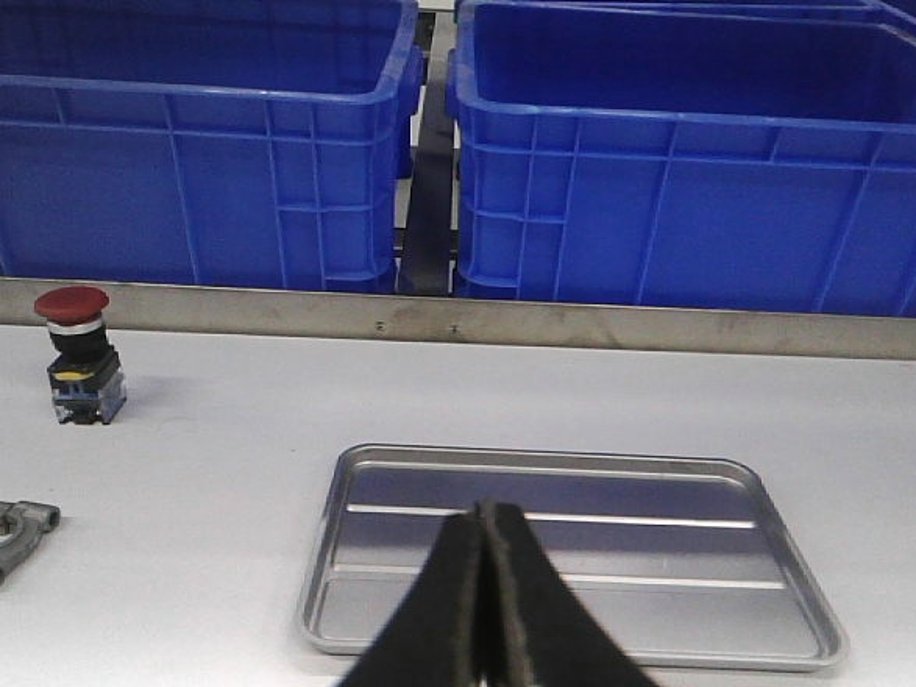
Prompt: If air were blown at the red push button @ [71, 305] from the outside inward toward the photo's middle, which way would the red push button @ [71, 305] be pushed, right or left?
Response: Right.

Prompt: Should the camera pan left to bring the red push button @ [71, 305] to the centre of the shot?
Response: Yes.

